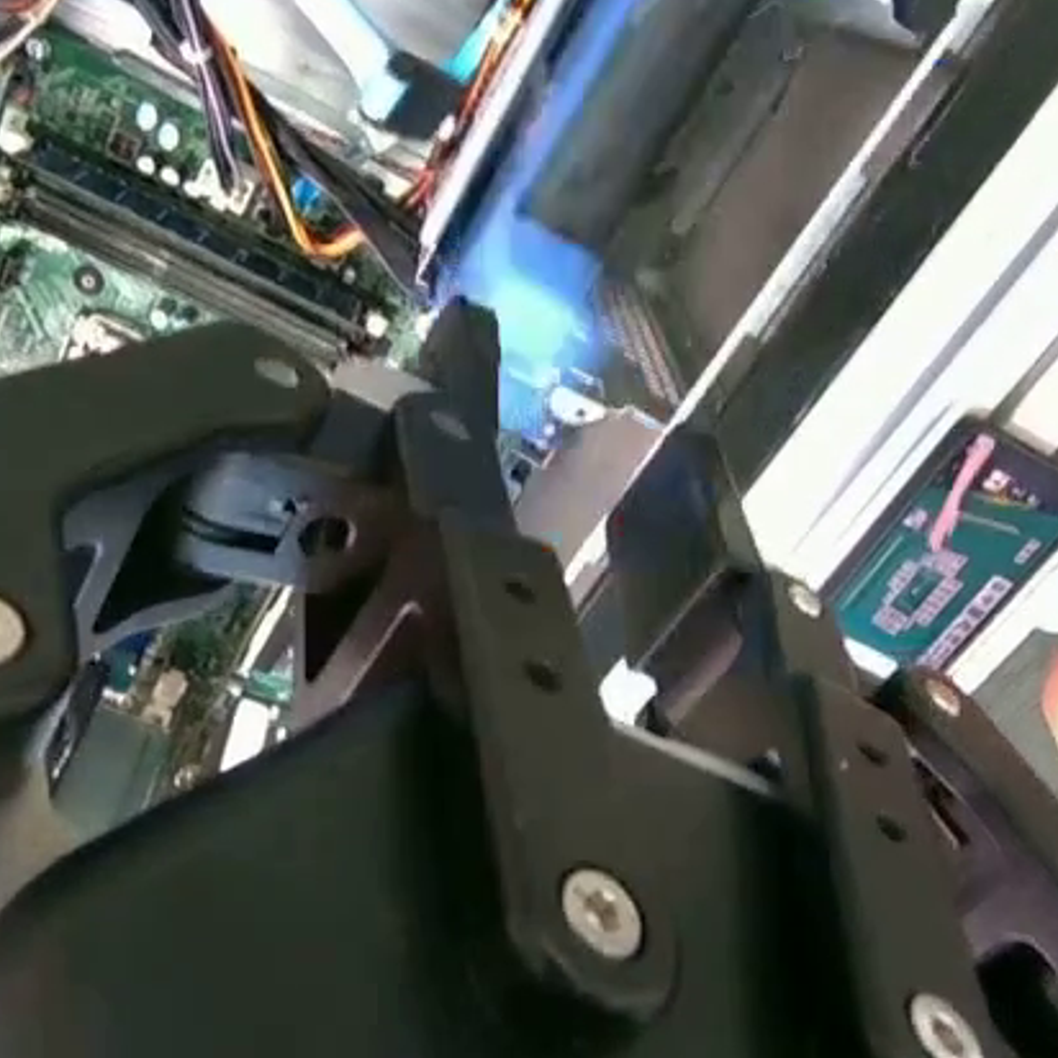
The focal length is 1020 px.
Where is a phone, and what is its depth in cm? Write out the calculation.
Pixel: (989, 509)
Edges: (873, 648), (1036, 453)
Size in pixels = sqrt((1036 - 873)**2 + (648 - 453)**2) = 254 px
Physical size ~ 11.8 cm
Distance from the camera = focal length * physical size / size in pixels = 1020 * 11.8 / 254 = 47.4 cm
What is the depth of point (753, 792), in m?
0.090
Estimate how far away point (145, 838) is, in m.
0.062
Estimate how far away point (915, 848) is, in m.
0.082
